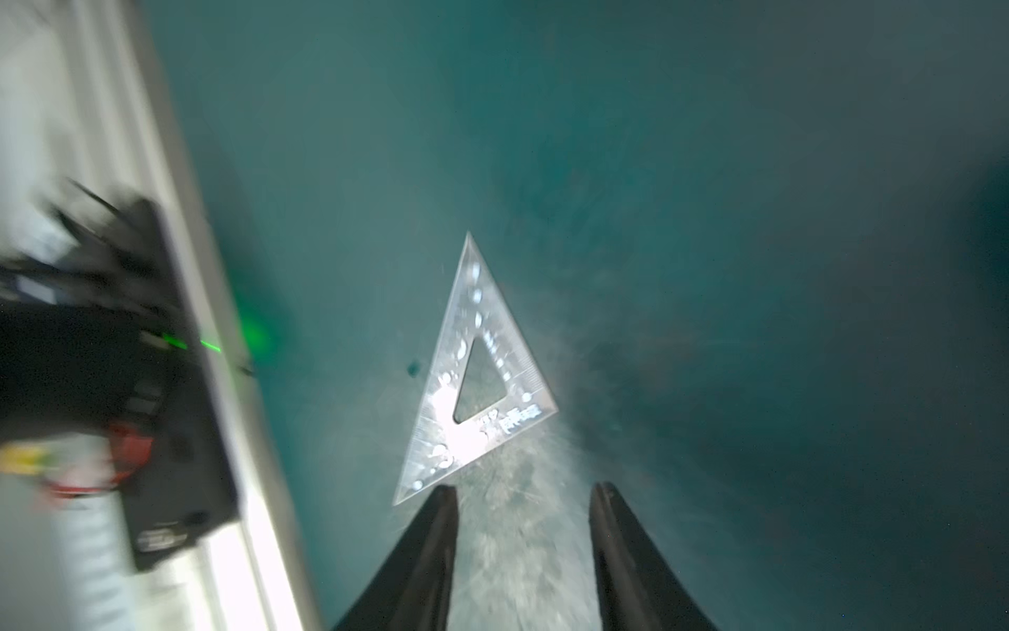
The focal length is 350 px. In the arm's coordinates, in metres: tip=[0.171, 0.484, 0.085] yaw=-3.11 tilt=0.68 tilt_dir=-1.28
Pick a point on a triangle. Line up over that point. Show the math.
Triangle: pixel (450, 443)
Going straight down, the gripper lands at: (543, 459)
Error right in the picture ≈ -0.045 m
Error up in the picture ≈ 0.004 m
Picture right, in the arm's axes = (cos(yaw), sin(yaw)) = (cos(-3.11), sin(-3.11)) = (-1.000, -0.032)
Picture up, in the arm's axes = (-sin(yaw), cos(yaw)) = (0.032, -1.000)
Move = error right · picture right + error up · picture up = -0.045 · (-1.000, -0.032) + 0.004 · (0.032, -1.000) = (0.045, -0.003) m
Target = tip + move = (0.171, 0.484) + (0.045, -0.003) = (0.216, 0.481) m
Length of the move = √(0.045² + (-0.003)²) = 0.045 m
Already lined up (within 0.02 m)? 0.045 ≥ 0.02, so no
